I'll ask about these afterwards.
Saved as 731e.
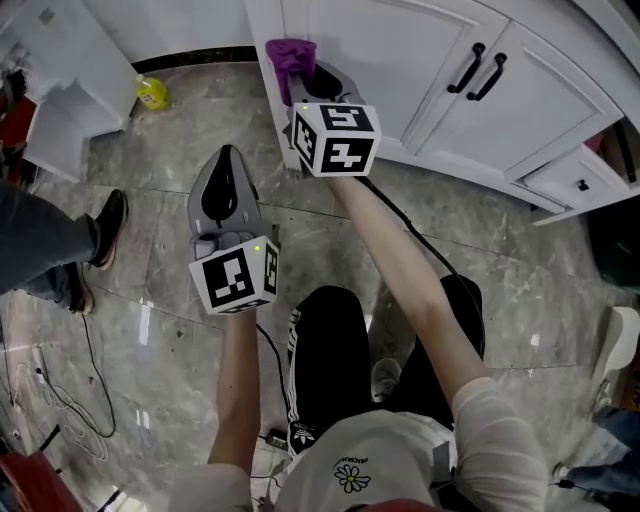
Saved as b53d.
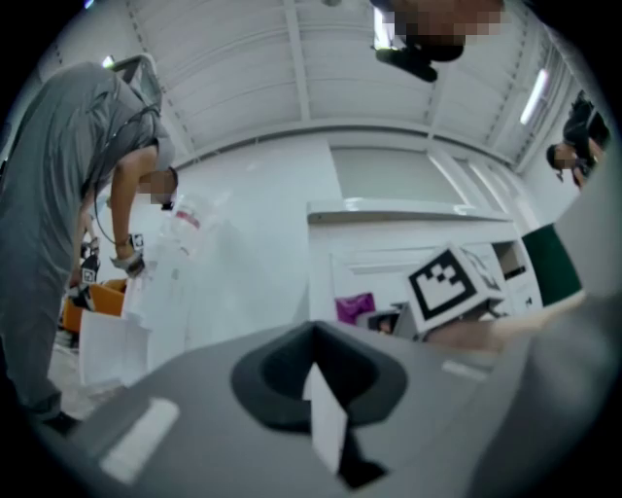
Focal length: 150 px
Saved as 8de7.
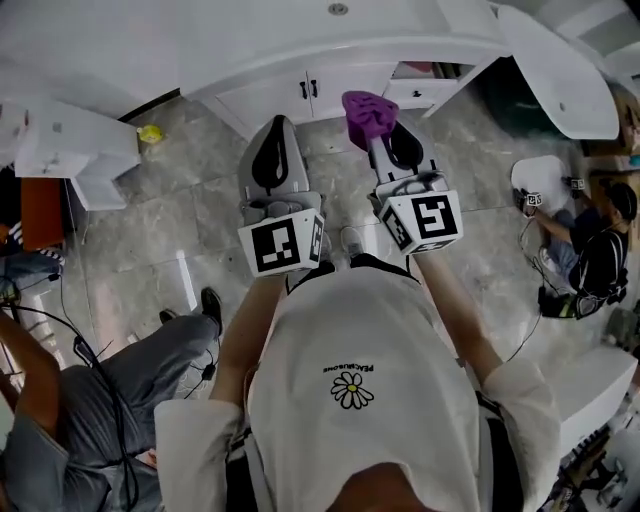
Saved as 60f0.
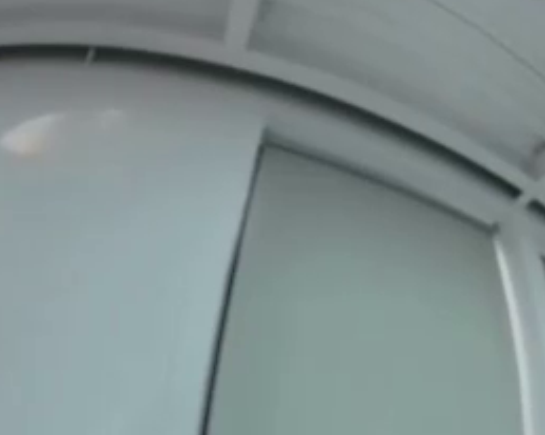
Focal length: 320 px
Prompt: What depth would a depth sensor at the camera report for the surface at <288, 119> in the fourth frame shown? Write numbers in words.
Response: one hundred sixty-eight centimetres

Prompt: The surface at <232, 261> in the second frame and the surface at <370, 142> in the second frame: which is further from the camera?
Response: the surface at <370, 142> in the second frame

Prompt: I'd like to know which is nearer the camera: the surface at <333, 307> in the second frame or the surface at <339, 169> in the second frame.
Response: the surface at <333, 307> in the second frame

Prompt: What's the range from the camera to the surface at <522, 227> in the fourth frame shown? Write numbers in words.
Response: one hundred seventy-eight centimetres

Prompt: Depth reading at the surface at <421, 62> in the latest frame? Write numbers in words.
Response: one hundred sixty centimetres

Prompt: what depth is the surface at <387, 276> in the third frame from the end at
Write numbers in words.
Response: thirty-one centimetres

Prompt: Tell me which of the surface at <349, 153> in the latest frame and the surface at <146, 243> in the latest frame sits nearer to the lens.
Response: the surface at <146, 243> in the latest frame

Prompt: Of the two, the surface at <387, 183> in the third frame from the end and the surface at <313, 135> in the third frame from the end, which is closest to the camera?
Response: the surface at <387, 183> in the third frame from the end

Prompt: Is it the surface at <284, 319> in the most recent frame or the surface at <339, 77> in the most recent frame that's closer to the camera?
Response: the surface at <284, 319> in the most recent frame

